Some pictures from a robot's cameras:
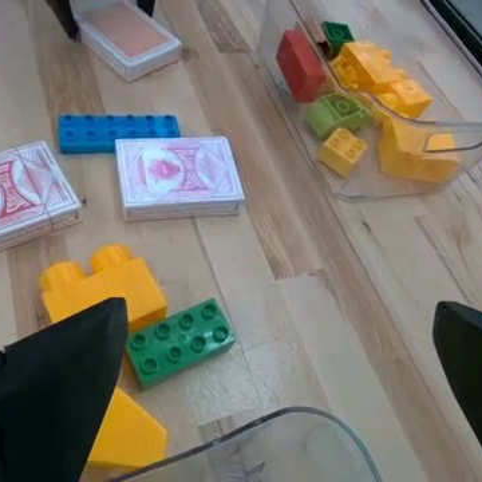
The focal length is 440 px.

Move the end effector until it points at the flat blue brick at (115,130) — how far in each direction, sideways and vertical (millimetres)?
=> Left by 115 mm, then up by 16 mm
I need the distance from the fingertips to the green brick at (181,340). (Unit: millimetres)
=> 173 mm
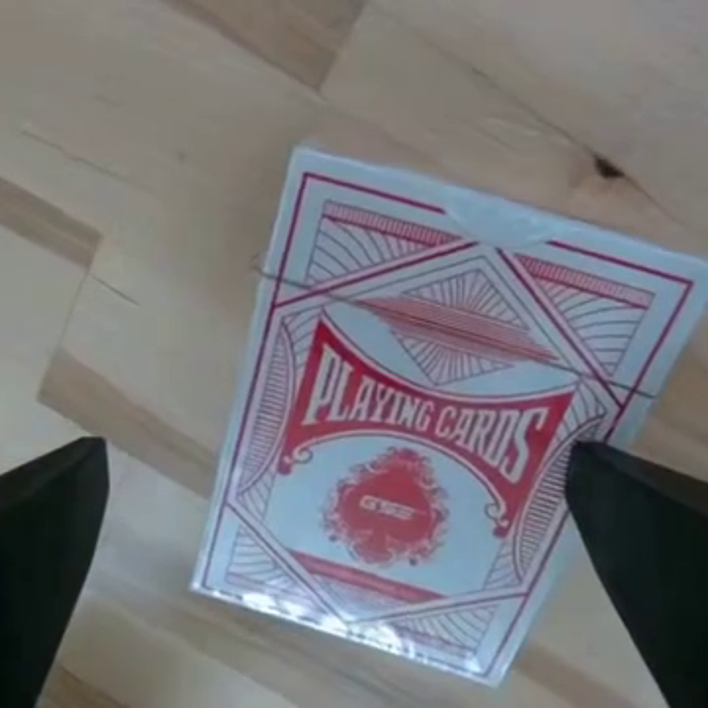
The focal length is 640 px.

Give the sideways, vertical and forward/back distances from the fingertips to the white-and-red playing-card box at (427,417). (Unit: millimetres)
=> Right by 14 mm, then up by 8 mm, then forward by 2 mm
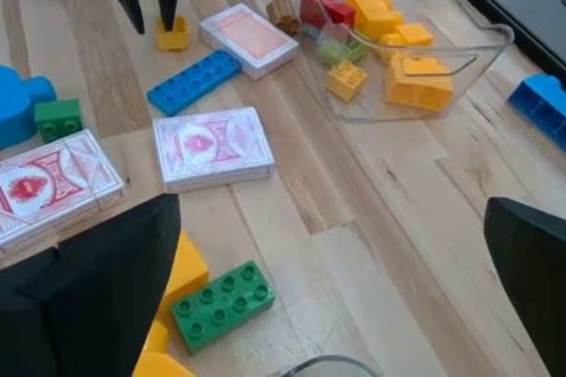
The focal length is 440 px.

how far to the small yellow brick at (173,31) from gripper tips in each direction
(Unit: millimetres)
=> Left by 139 mm, then up by 1 mm, then forward by 369 mm
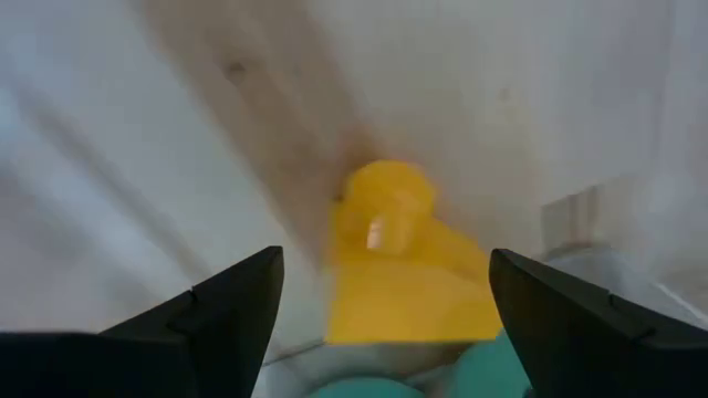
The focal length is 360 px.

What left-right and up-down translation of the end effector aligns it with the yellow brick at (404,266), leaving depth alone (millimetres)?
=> Right by 5 mm, then down by 2 mm
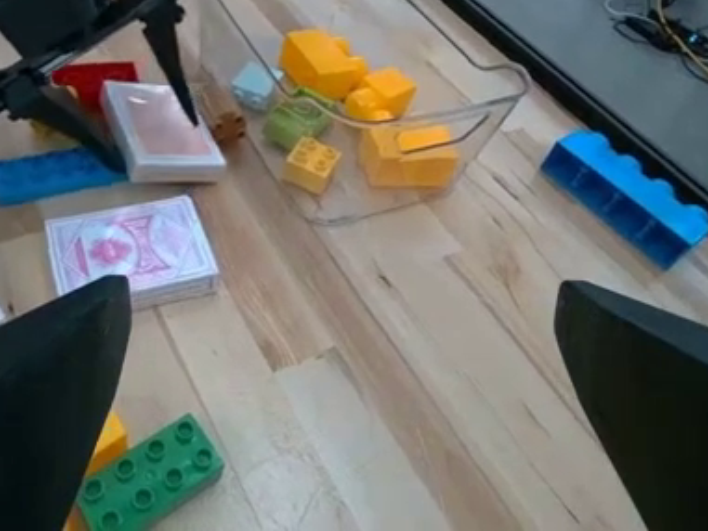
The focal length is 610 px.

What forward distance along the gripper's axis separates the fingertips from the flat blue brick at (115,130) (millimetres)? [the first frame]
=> 268 mm
